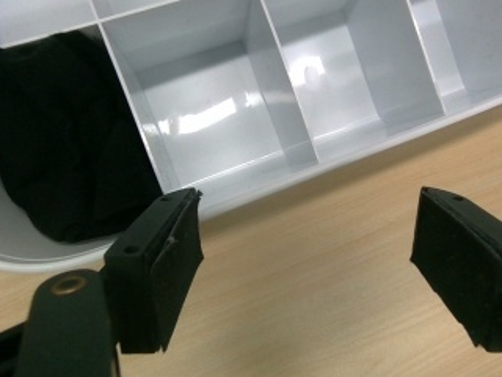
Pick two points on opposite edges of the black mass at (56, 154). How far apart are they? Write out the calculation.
Physical size ≈ 6.7 cm
Endpoints: (15, 48), (88, 238)
Size in the image = √((88 − 15)² + (238 − 48)²) = 204 px
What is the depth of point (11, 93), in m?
0.114
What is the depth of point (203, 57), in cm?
18.1
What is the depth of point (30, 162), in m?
0.125
